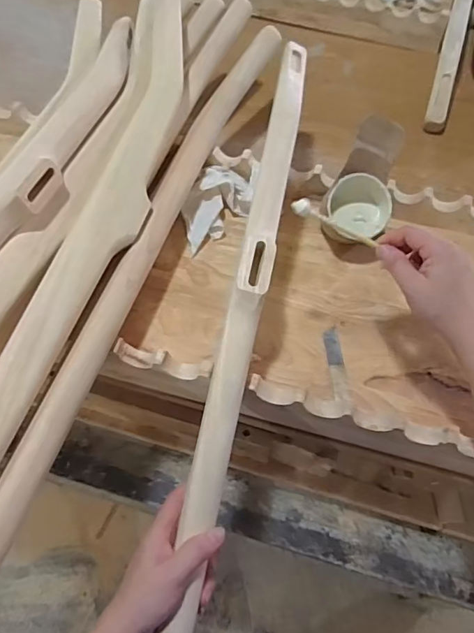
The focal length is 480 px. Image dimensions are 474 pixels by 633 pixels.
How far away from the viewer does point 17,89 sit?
2.804 feet

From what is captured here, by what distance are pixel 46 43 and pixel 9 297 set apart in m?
0.686

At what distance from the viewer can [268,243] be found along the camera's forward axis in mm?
485

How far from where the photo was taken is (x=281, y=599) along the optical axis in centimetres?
123.3

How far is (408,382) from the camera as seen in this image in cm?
53.3

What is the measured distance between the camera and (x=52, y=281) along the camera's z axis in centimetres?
47.3

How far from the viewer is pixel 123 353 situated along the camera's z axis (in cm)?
51.2

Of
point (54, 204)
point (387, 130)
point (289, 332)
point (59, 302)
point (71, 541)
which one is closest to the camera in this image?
point (59, 302)

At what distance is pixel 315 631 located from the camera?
1.145 m

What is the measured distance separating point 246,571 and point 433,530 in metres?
0.781

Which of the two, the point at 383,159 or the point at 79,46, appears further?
the point at 79,46

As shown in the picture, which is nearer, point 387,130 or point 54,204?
point 54,204

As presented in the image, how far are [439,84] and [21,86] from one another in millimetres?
706

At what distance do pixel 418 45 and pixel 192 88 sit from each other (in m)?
0.496

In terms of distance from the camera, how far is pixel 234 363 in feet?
1.517

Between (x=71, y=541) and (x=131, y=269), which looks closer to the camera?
(x=131, y=269)

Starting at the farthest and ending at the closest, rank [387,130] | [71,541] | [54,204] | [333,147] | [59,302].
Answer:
[71,541]
[333,147]
[387,130]
[54,204]
[59,302]

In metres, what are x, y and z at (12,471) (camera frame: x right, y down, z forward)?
(-0.188, 0.131, 0.402)

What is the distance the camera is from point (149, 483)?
666 mm

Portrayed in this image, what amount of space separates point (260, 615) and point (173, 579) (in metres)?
1.012

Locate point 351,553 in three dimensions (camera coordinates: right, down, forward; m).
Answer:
(0.150, 0.311, 0.617)

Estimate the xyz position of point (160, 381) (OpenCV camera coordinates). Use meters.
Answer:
(-0.081, 0.070, 0.513)

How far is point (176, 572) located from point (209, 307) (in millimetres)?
303
